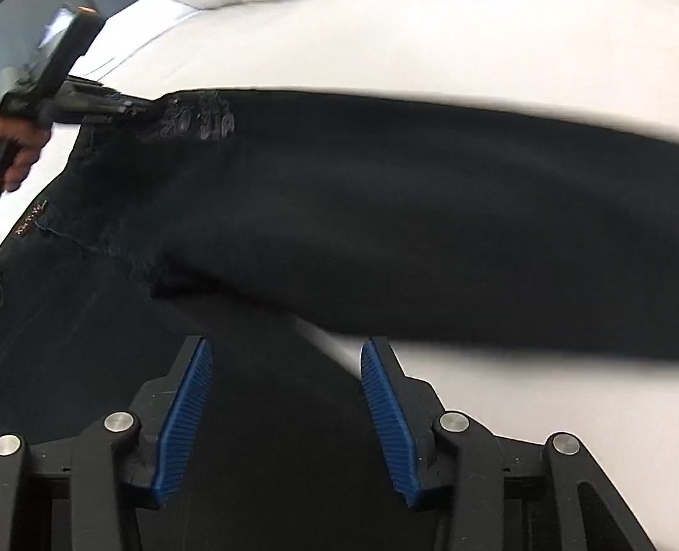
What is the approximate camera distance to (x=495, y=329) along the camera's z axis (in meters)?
0.24

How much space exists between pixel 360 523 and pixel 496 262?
0.18 m

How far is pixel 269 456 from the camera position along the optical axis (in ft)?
0.69

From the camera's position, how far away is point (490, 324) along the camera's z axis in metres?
0.24

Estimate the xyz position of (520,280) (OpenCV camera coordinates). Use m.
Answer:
(0.120, 0.005, 0.243)

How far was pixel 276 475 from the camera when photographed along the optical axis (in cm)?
20.5

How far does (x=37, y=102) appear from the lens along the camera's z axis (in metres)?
0.26

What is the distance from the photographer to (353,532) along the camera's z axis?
180mm

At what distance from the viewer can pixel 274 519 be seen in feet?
0.62

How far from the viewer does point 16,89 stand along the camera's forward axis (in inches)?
9.23

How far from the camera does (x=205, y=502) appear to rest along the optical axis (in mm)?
197

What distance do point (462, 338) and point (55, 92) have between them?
1.294ft

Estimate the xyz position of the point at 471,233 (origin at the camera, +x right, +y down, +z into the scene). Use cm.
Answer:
(9.2, -2.8, 26.4)

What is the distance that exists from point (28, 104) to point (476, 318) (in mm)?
411

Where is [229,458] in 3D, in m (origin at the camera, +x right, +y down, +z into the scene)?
(-0.062, 0.110, 0.210)
